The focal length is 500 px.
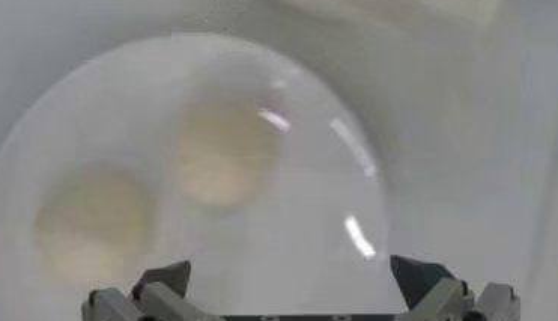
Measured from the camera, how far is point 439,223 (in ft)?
1.561

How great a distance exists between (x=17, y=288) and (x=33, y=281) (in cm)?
1.1

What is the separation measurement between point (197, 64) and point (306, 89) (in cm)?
8.8

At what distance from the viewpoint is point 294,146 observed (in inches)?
16.01

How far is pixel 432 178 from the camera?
0.470 m

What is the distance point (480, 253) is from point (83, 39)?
412 mm

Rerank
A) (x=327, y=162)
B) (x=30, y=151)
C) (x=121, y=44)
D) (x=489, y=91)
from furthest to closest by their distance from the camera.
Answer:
(x=489, y=91)
(x=327, y=162)
(x=121, y=44)
(x=30, y=151)

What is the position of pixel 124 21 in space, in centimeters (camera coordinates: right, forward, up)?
(-11.5, 36.3, 10.2)

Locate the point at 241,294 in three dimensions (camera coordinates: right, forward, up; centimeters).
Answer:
(-3.1, 40.3, -10.8)

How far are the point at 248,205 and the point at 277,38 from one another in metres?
0.138

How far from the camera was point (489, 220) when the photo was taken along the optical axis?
0.498m

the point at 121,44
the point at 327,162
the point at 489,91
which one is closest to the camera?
the point at 121,44

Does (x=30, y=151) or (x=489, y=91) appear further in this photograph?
(x=489, y=91)

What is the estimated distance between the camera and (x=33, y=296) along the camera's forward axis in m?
0.344

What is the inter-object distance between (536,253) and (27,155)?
48.9 centimetres

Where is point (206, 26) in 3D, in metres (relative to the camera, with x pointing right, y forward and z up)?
(-0.057, 0.386, 0.105)

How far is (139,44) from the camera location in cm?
34.3

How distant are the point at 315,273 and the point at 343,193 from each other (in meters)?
0.072

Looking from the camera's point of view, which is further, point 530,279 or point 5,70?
point 530,279

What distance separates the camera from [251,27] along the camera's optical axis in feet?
1.308

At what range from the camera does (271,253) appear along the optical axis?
410mm

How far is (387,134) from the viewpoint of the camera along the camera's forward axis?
450 millimetres

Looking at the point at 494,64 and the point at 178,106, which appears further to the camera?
the point at 494,64
